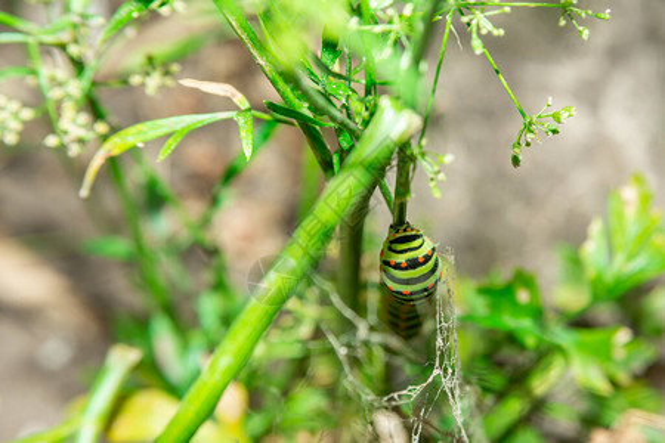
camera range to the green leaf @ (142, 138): 4.7 inches
